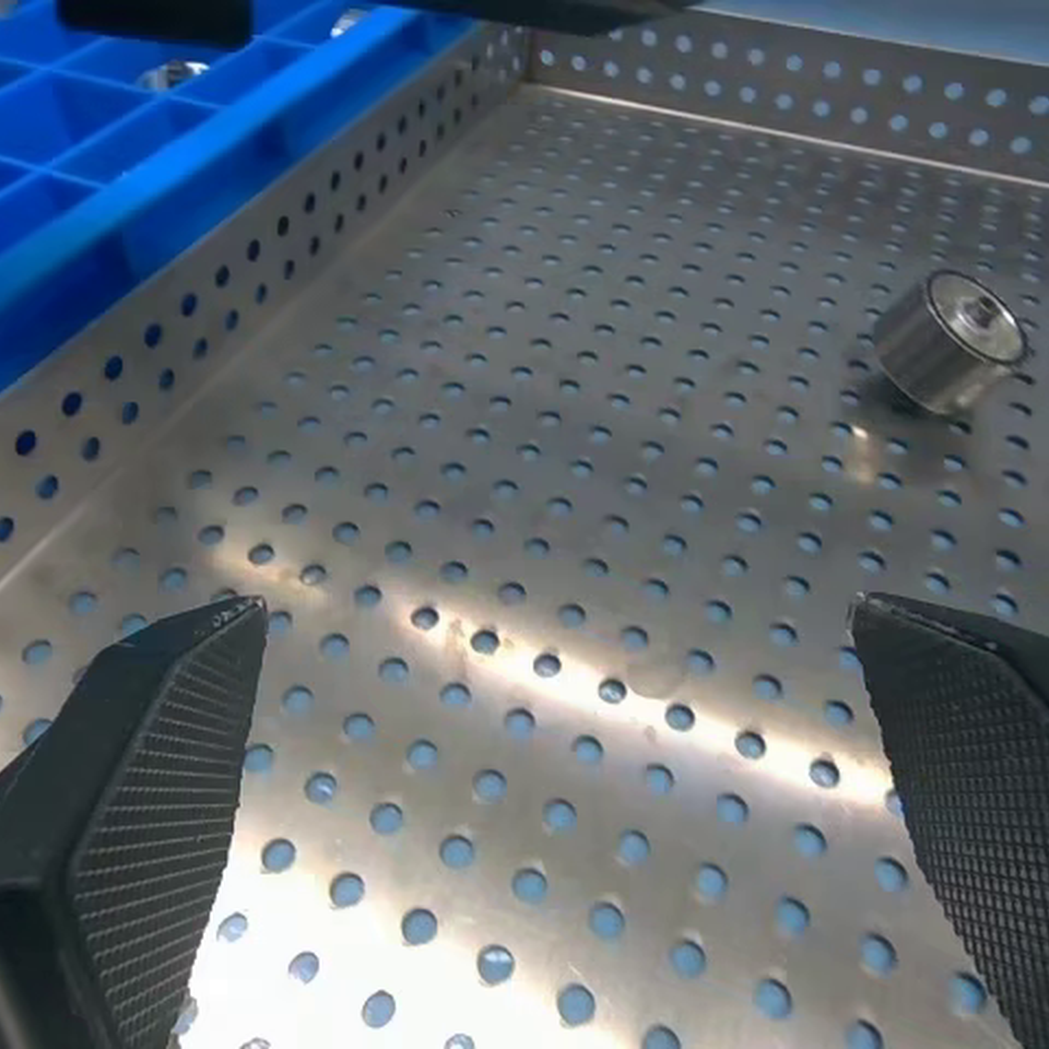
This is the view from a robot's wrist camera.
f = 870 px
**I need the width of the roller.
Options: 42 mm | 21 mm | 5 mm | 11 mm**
42 mm

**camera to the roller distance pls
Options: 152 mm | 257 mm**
257 mm

